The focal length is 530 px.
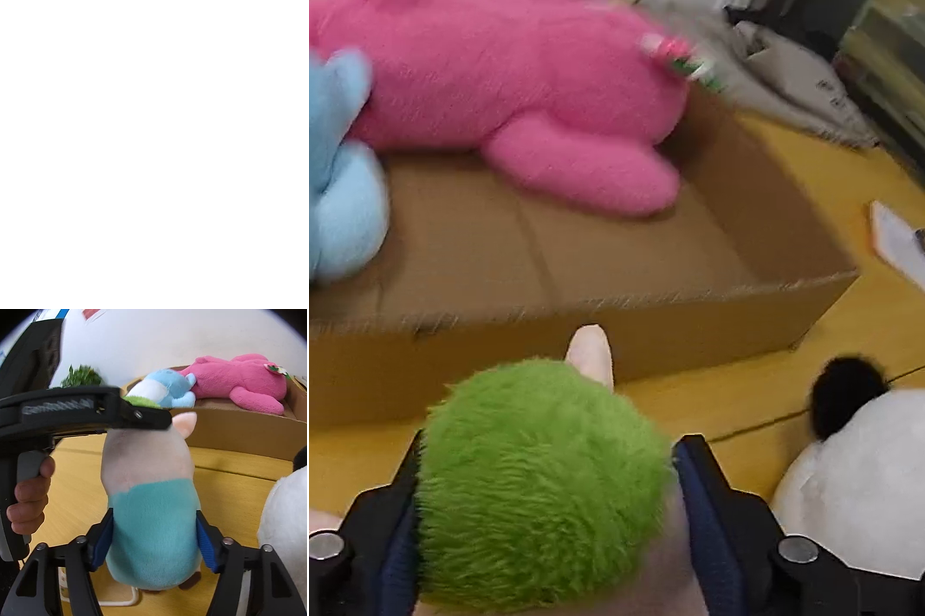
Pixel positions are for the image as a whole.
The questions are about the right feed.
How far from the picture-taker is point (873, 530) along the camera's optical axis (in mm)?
188

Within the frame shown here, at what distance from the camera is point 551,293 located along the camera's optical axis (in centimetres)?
30.5

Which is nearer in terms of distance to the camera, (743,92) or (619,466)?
(619,466)

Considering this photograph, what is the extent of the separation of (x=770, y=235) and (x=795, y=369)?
0.099 meters

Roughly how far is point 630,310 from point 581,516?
12.7cm

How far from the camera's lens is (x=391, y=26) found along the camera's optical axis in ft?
0.869

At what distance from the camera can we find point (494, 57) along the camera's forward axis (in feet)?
0.993

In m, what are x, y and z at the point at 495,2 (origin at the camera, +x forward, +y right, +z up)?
(0.315, -0.079, 0.210)

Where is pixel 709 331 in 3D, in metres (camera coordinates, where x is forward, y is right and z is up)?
(0.268, 0.047, -0.012)

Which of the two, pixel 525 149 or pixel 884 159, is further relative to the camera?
pixel 884 159

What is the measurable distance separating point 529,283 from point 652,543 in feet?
0.729

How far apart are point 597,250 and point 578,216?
0.032 meters

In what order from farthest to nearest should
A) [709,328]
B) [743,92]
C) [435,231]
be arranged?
[743,92] > [435,231] > [709,328]

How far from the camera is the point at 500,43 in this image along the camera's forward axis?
30.5 cm

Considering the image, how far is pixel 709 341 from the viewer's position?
0.925 ft

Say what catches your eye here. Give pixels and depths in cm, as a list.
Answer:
- cardboard box [359,384]: 17.9 cm
- pig plush [567,583]: 9.0 cm
- pink plush [497,89]: 31.1 cm

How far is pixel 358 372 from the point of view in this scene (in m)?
0.172

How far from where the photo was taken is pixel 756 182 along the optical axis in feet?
1.261
